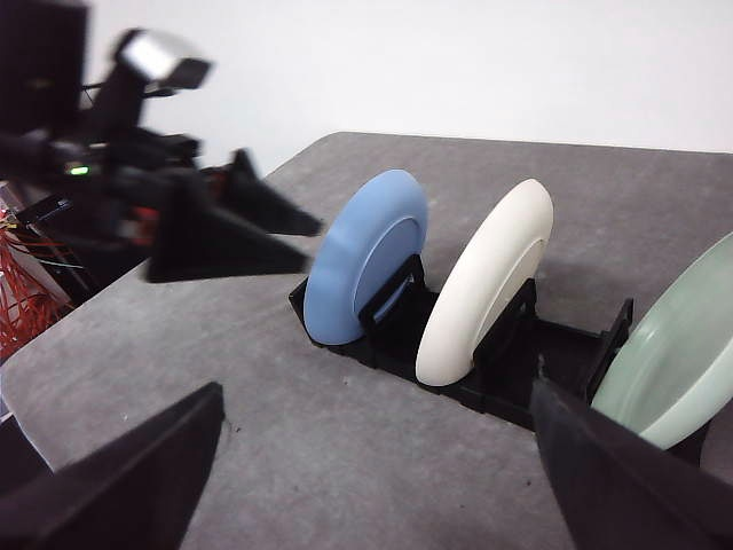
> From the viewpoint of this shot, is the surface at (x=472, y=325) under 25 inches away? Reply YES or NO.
YES
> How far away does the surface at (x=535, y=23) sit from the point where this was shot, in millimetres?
722 millimetres
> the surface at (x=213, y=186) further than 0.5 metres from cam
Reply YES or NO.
NO
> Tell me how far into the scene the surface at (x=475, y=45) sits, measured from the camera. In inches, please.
31.5 inches
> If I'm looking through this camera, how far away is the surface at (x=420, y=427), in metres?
0.483 metres
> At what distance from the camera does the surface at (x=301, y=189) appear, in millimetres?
963 millimetres
